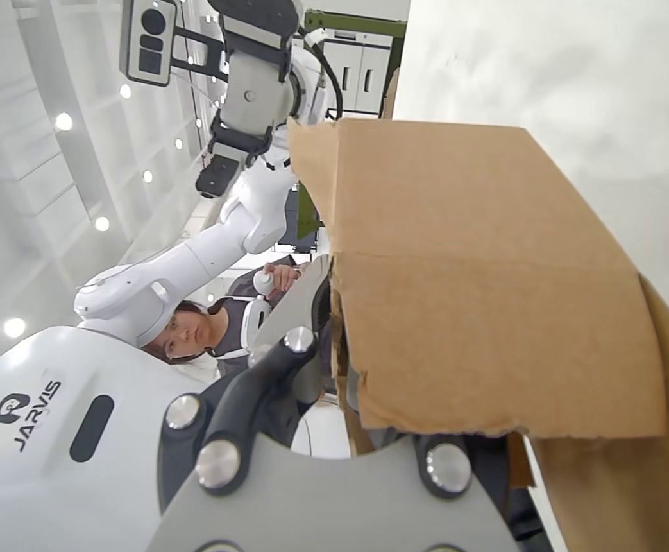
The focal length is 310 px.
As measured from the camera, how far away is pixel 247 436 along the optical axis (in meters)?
0.066

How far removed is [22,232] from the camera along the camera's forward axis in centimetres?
370.4

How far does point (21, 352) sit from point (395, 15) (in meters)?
1.749

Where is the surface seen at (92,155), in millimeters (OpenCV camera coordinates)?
(-3681, -1817, 4432)

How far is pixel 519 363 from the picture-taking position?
6.3cm

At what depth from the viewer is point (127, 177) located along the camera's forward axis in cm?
519.2

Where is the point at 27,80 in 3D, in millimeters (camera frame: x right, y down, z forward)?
(-3842, -2408, 3411)

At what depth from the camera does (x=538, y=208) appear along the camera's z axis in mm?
82

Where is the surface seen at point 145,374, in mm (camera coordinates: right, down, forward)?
(-245, 126, 404)

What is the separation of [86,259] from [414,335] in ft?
19.442

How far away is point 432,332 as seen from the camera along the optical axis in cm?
6.6

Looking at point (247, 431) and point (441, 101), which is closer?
point (247, 431)

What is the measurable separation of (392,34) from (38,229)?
506.4 centimetres

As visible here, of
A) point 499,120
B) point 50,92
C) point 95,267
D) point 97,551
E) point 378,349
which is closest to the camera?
point 378,349

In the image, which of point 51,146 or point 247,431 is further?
point 51,146

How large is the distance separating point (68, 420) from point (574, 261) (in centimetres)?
44.2

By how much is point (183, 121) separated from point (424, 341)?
785.5cm

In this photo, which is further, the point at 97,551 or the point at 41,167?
the point at 41,167

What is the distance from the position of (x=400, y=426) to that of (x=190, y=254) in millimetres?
564

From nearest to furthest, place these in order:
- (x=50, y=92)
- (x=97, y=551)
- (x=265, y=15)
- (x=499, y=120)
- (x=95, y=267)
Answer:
(x=265, y=15) → (x=499, y=120) → (x=97, y=551) → (x=50, y=92) → (x=95, y=267)

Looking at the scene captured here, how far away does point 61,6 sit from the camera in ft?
11.259

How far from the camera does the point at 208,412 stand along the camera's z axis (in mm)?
72

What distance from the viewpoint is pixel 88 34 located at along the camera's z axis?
3.948 metres
